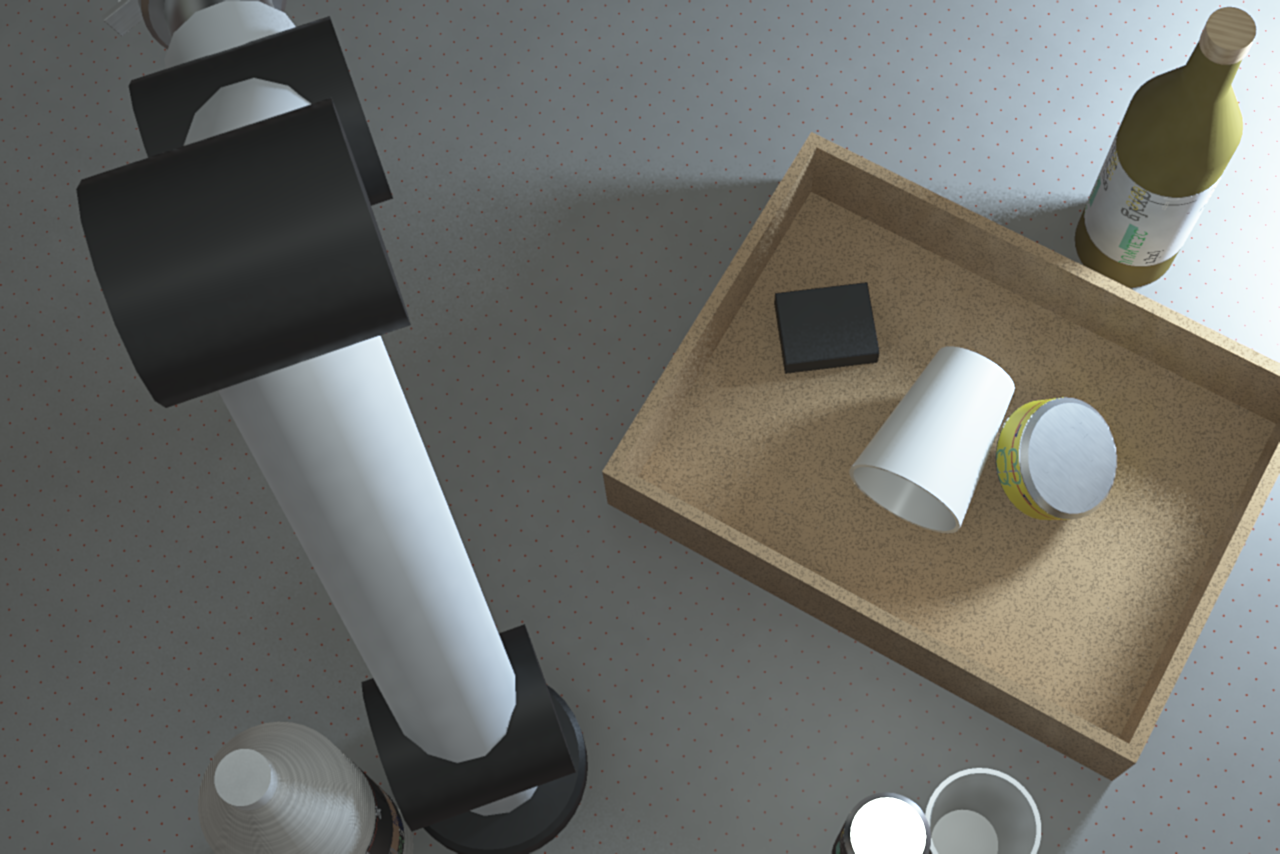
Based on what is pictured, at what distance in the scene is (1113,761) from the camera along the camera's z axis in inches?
48.29

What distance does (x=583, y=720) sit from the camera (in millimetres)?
1298

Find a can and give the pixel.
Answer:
[1056,459]

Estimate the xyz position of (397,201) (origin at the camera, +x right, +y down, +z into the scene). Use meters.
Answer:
(-0.187, -0.174, 1.437)

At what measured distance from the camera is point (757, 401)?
4.493 feet

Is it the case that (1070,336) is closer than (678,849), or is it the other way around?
(678,849)

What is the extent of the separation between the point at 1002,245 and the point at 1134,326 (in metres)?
0.111

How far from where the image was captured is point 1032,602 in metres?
1.312

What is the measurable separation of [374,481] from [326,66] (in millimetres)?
212

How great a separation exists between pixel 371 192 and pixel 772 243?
50.6 centimetres

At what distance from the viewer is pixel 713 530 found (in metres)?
1.263

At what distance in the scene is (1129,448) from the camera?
1348mm

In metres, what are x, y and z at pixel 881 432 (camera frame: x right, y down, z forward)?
(0.168, 0.004, 1.294)

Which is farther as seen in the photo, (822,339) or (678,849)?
(822,339)

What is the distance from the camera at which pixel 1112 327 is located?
1.356 meters

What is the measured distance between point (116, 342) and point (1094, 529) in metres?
0.735

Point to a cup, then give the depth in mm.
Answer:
(936, 441), 1269 mm

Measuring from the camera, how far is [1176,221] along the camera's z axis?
1.287m
